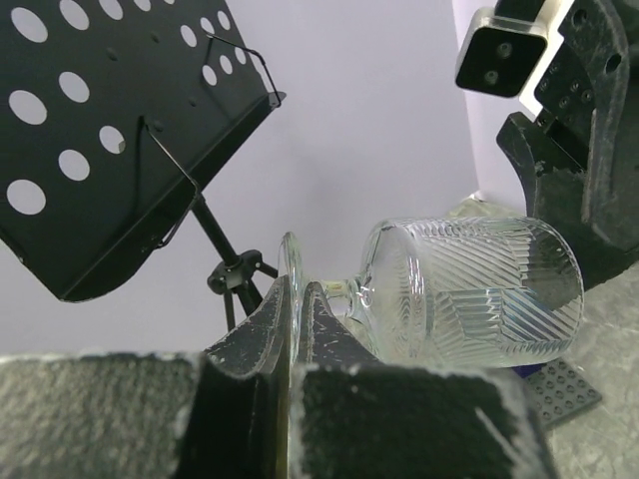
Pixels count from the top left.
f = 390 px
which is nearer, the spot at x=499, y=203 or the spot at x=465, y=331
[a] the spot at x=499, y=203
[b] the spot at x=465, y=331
[b]
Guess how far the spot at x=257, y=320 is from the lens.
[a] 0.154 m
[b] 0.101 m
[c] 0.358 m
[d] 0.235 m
[b]
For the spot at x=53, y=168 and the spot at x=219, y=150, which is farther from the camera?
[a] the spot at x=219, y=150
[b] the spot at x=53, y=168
[a]
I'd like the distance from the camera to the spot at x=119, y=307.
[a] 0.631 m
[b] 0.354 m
[a]
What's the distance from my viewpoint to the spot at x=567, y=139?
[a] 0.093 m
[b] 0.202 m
[b]
